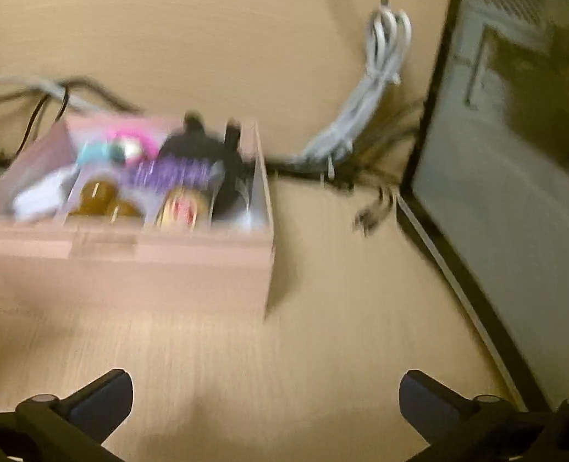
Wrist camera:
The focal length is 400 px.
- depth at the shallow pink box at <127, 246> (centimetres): 21.4
